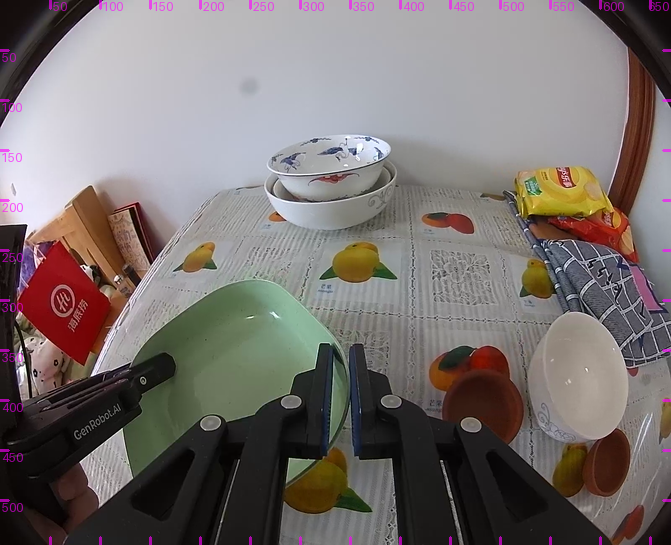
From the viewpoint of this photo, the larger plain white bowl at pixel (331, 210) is 303 millimetres away.
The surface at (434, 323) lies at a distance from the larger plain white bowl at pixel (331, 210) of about 176 millimetres.
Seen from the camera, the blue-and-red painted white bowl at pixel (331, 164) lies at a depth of 413 millimetres.
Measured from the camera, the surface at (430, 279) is 290 millimetres away.
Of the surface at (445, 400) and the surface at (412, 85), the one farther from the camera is the surface at (412, 85).
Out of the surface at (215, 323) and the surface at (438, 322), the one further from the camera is the surface at (438, 322).
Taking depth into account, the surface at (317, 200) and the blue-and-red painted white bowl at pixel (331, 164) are 134 millimetres apart.
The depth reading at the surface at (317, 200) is 325 millimetres.
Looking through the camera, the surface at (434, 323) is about 251 millimetres away.
